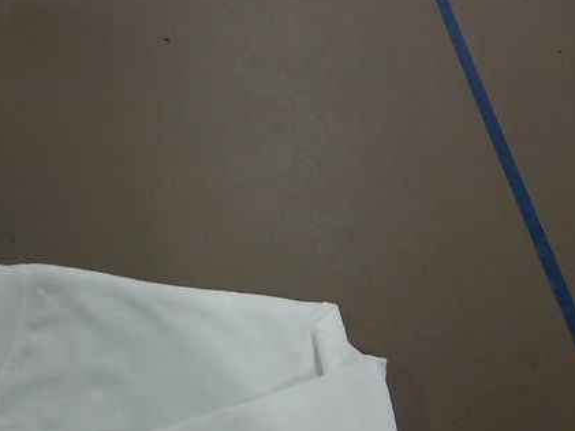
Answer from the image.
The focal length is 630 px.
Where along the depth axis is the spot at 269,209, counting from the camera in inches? 15.8 inches
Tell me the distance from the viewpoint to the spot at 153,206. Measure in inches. 15.6 inches
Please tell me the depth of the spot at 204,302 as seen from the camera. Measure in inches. 14.6 inches
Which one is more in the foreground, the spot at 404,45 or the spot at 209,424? the spot at 209,424
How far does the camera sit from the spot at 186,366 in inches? 14.0 inches
